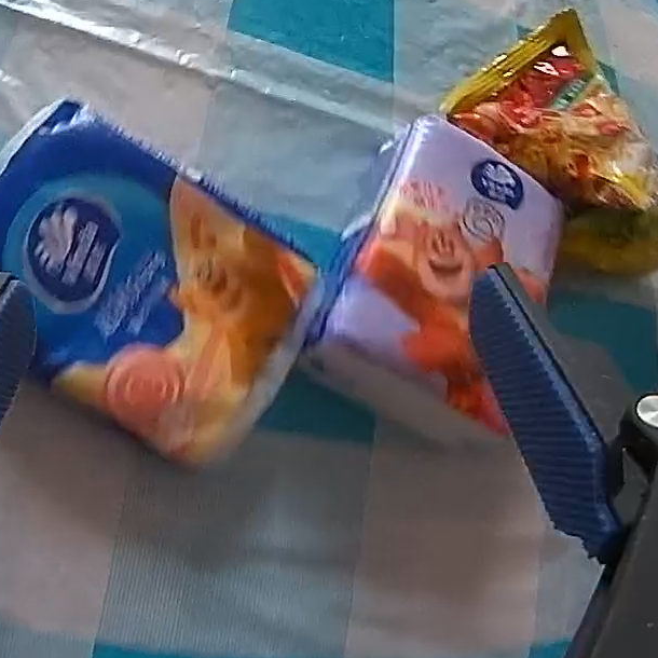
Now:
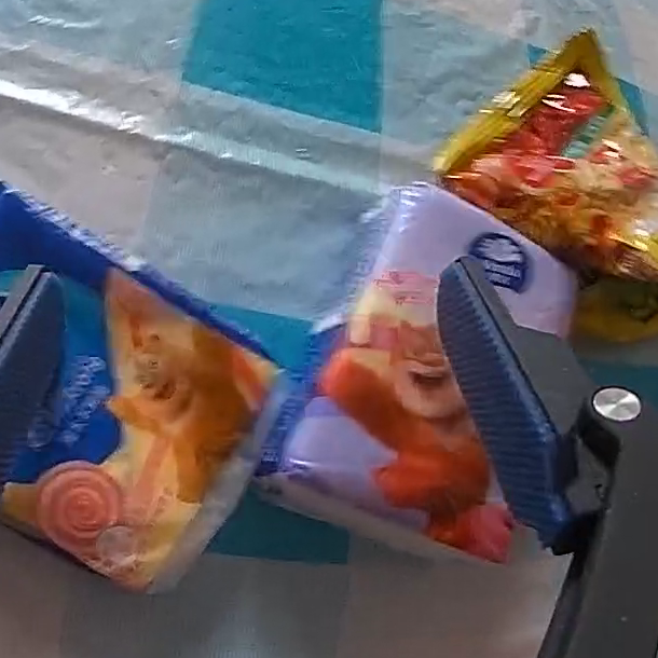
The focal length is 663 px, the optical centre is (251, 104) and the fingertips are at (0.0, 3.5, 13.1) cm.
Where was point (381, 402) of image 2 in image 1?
[407, 283]
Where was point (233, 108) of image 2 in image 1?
[271, 54]
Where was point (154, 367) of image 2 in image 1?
[211, 264]
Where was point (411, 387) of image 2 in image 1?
[430, 273]
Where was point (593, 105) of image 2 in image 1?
[574, 71]
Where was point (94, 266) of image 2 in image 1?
[160, 175]
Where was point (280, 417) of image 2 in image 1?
[319, 309]
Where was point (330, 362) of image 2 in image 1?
[363, 250]
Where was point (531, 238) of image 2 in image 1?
[524, 169]
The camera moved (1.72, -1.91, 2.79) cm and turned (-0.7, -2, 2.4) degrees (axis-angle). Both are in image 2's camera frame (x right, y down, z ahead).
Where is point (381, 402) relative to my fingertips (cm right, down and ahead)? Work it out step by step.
Match in image 1: (407, 283)
Lens distortion: too large to triangulate
Depth ≈ 11.4 cm
Right of the camera ≈ 2.4 cm
Down from the camera ≈ 5.6 cm
Offset = (right, down, depth) - fingertips = (2.4, 5.6, 11.4) - (0.0, 3.5, 13.1) = (2.4, 2.1, -1.7) cm
If I closed now, would that point be between the fingertips? maybe
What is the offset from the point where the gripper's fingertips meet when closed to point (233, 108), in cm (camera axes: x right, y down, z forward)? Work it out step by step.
Match in image 1: (271, 54)
Lens distortion: small
With the camera's turn undone = (271, 54) rotated by (0.7, 2, -2.4) degrees = (292, 44)
Disparity in y = 44 - 108 = -64 px
Pixels from centre = 44 - 104 = -60 px
Depth = (focal length · move down - pixels from centre · move ahead) / disparity = (663 · (-1.91) - (-60) · 2.79) / (-64) = (-1266.33 - (-167.4)) / (-64) = -1098.93 / (-64) = 17.2 cm
Right of the camera = (x - centre x) · depth / focal length = (233 - 251) · 17.2 / 663 = -0.5 cm
Down from the camera = (y - centre y) · depth / focal length = (108 - 104) · 17.2 / 663 = 0.1 cm
Offset = (right, down, depth) - fingertips = (-0.5, 0.1, 17.2) - (0.0, 3.5, 13.1) = (-0.5, -3.4, 4.1) cm
If I closed now, would that point be between the fingertips? no
